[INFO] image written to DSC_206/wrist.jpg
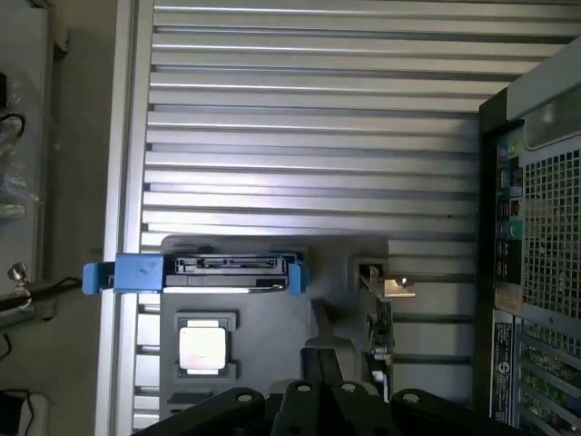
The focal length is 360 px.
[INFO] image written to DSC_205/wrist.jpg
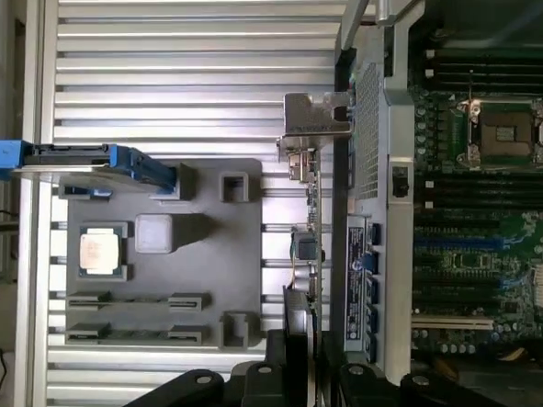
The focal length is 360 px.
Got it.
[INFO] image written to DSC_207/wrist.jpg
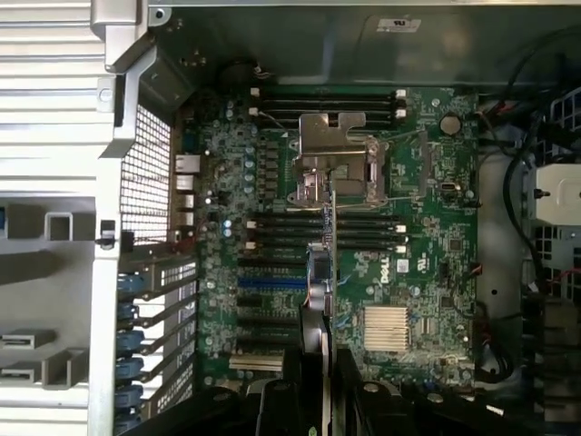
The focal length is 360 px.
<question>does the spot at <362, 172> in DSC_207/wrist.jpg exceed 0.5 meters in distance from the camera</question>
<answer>No</answer>
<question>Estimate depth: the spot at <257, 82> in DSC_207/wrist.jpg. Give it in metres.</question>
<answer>~0.372 meters</answer>
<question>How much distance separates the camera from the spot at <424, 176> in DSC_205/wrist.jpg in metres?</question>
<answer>~0.380 meters</answer>
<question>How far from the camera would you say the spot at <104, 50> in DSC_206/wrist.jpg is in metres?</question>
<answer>~1.223 meters</answer>
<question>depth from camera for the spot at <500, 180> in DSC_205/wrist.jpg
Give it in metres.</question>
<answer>~0.378 meters</answer>
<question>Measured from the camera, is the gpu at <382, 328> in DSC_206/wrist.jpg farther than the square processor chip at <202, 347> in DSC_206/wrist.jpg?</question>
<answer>No</answer>
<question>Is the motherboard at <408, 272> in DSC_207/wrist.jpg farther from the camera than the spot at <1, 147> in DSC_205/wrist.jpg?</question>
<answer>Yes</answer>
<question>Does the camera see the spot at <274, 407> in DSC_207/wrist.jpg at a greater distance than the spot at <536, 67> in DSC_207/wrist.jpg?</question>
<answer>No</answer>
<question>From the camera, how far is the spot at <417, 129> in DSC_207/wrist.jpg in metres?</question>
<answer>~0.369 meters</answer>
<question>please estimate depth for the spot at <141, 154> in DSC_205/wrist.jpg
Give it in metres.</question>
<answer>~0.289 meters</answer>
